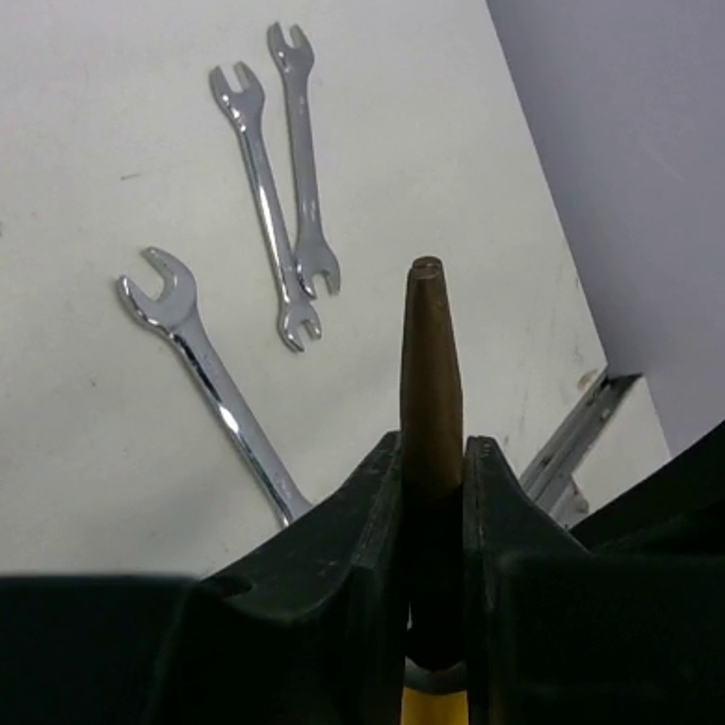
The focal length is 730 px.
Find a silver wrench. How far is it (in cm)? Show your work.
Location: (294, 58)
Endpoints: (290, 45), (319, 273)
Apparent size = sqrt((319 - 290)**2 + (273 - 45)**2) = 230 px
True size ~ 12.9 cm
Depth = focal length * true size / apparent size = 730 * 12.9 / 230 = 40.9 cm
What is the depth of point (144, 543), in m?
0.29
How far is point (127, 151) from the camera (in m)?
0.31
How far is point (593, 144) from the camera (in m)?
0.66
